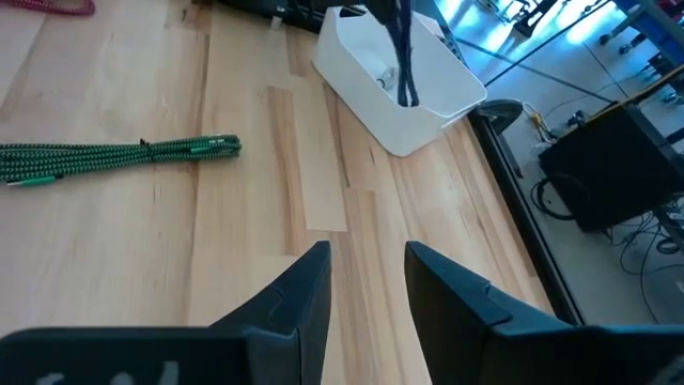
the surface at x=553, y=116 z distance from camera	292.9 cm
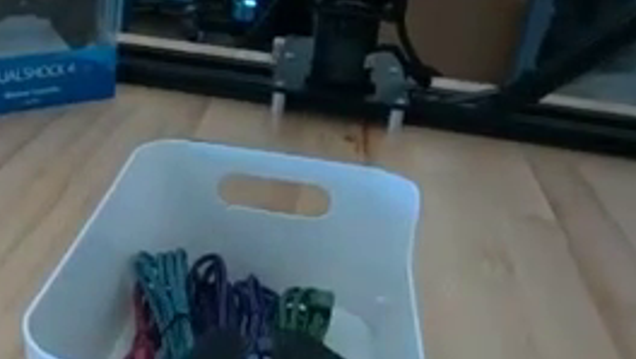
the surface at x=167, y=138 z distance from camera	62.6 cm
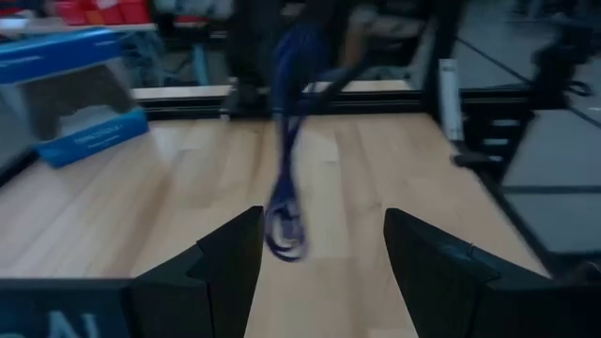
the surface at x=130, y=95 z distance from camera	56.4 cm
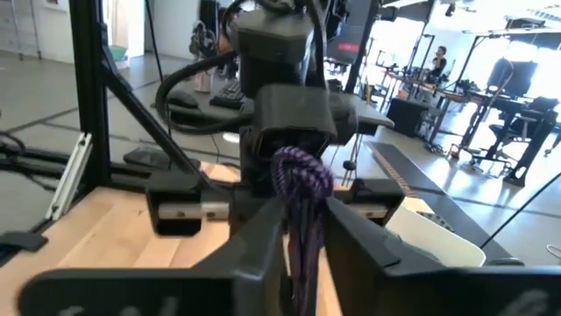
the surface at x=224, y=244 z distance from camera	6.7 cm
